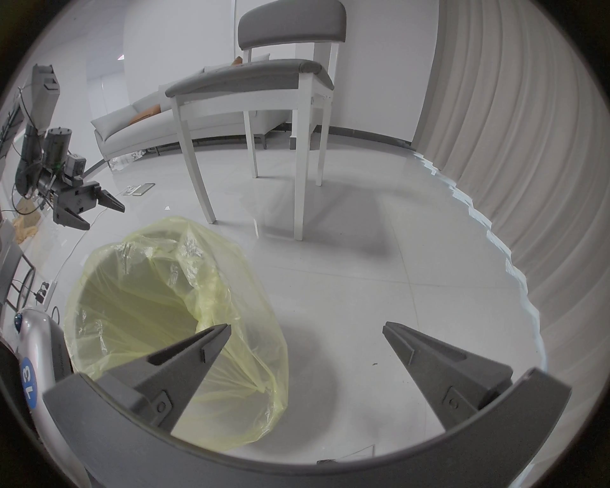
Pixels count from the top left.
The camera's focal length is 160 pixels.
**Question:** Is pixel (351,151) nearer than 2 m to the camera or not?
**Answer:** Yes

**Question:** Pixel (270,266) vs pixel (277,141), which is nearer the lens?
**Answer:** Pixel (270,266)

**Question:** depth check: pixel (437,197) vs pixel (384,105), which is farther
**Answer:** Pixel (384,105)

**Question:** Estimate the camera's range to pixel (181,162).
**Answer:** ~1.00 m

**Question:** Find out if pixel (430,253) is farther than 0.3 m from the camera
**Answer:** Yes

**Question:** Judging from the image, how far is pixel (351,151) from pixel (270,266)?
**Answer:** ~1.20 m

